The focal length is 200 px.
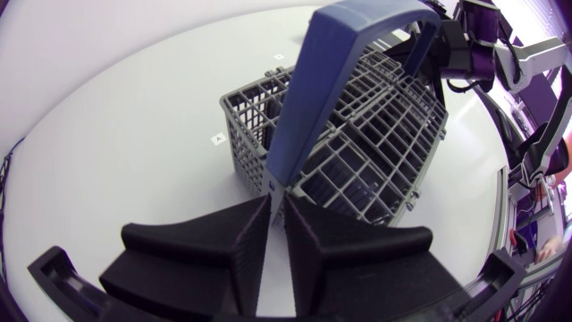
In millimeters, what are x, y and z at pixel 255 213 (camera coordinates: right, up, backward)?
(-8, -25, -73)

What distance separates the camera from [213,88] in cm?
32.1

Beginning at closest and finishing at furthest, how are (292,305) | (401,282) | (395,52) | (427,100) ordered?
(401,282), (292,305), (427,100), (395,52)

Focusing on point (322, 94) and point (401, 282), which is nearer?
point (401, 282)

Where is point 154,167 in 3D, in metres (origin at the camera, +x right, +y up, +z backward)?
(-0.161, -0.029, -0.229)

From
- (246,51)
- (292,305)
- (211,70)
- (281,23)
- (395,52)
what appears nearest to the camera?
(292,305)

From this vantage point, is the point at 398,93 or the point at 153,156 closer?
the point at 398,93

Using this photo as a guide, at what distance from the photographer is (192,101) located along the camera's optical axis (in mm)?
300

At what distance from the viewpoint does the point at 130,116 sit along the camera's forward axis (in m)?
0.269

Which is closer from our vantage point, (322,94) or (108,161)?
(322,94)

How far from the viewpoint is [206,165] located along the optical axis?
24.2cm

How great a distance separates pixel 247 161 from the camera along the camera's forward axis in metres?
0.172

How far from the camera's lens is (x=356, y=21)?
0.155ft

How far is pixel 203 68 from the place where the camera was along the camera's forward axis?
0.351 metres

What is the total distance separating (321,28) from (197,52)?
1.364 ft

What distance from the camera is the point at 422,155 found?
140 millimetres

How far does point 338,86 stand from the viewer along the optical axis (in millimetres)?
61

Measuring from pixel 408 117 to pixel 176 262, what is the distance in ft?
0.653

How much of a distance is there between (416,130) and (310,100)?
0.454 ft

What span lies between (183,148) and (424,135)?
28.0 cm

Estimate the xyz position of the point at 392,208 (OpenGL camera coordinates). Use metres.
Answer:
(0.078, -0.043, -0.117)

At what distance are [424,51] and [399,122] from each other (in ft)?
0.322
